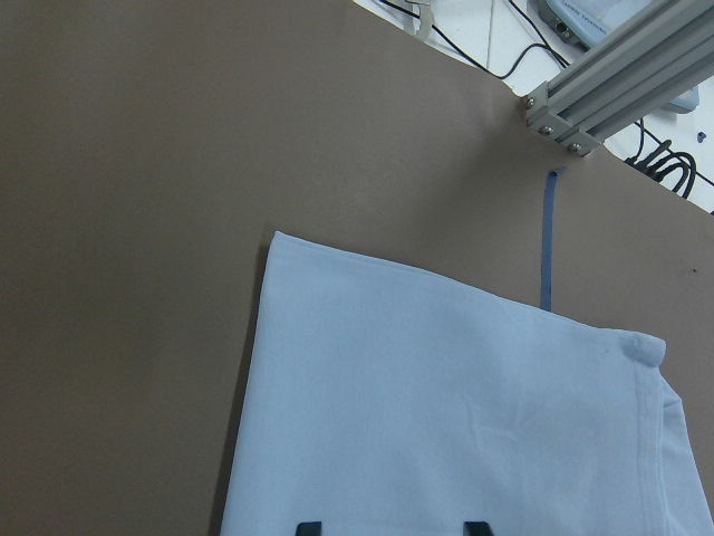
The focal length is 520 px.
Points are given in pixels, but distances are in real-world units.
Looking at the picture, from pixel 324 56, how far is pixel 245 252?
0.508 feet

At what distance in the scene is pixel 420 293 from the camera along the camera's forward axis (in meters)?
0.324

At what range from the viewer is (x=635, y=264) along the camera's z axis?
0.441 metres

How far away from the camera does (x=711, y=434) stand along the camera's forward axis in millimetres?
419

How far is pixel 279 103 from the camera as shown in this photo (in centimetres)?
31.9

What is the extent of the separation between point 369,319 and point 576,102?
24.0 cm

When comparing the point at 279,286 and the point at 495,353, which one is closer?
the point at 279,286

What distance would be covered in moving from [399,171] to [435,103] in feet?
0.241

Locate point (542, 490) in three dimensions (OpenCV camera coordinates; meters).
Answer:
(0.115, 0.137, 0.322)

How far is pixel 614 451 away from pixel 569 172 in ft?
0.724

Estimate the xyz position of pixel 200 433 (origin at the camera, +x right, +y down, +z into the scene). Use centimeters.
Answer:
(-7.3, 7.6, 24.2)

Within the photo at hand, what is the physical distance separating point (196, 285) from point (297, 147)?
108mm

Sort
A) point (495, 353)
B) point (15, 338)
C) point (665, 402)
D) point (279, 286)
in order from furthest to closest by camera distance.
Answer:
1. point (665, 402)
2. point (495, 353)
3. point (279, 286)
4. point (15, 338)

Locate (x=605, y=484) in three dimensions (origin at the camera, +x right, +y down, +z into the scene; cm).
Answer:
(16.7, 14.3, 34.8)

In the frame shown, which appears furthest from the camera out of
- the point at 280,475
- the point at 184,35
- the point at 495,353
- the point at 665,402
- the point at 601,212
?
the point at 601,212

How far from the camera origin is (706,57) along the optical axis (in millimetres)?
336

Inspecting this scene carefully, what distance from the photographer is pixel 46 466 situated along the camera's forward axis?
0.211 m

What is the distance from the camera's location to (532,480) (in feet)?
1.054

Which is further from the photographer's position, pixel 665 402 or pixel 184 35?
pixel 665 402

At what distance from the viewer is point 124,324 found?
0.790 ft

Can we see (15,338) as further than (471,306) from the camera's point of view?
No

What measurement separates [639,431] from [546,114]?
248 millimetres

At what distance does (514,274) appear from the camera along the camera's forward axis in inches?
14.54
